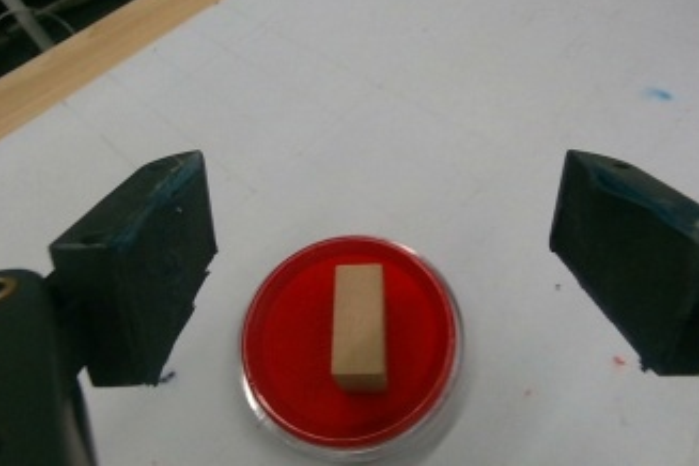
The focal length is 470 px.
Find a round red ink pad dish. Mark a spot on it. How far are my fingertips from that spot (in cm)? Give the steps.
Where the fingertips would meet: at (380, 189), depth ≈ 10.8 cm
Round red ink pad dish: at (340, 426), depth ≈ 14.6 cm
Forward = object depth - fingertip depth = 14.6 - 10.8 = 3.8 cm
Right of the fingertips ≈ -1.1 cm
Down from the fingertips ≈ 7.3 cm
Distance = √(forward² + right² + down²) = √(3.8² + (-1.1)² + 7.3²) = 8.3 cm
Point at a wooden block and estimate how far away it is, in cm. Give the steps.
Pixel: (360, 336)
Opposite edges: (359, 266), (359, 392)
Apparent size = 392 - 266 = 126 px
True size ≈ 3.9 cm
Depth = focal length · true size / apparent size = 470 · 3.9 / 126 = 14.5 cm
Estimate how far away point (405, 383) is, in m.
0.151
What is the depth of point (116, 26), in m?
0.351
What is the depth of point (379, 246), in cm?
18.0
